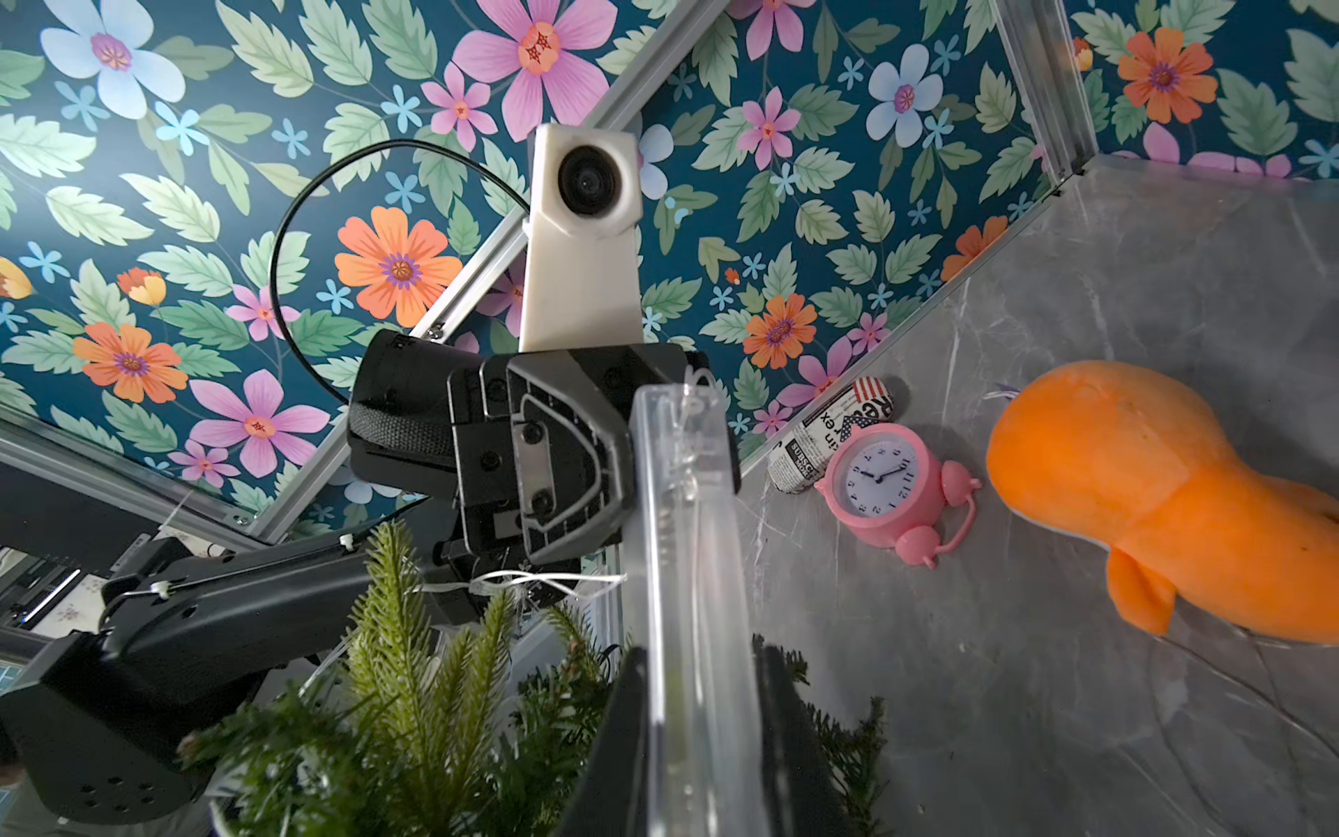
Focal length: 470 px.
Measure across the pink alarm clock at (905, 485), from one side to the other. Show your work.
Actual size ≈ 9.3 cm
Opposite edges: (867, 543), (929, 451)
Apparent size = √((929 - 867)² + (543 - 451)²) = 111 px
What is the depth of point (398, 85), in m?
0.419
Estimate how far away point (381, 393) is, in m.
0.219
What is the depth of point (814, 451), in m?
0.516
